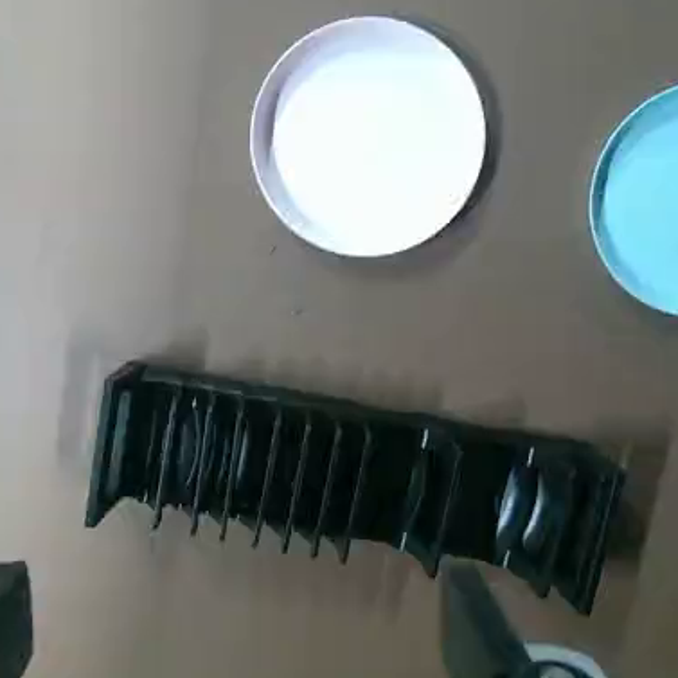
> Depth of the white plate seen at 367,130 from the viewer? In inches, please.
22.3 in
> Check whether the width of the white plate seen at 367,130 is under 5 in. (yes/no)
no
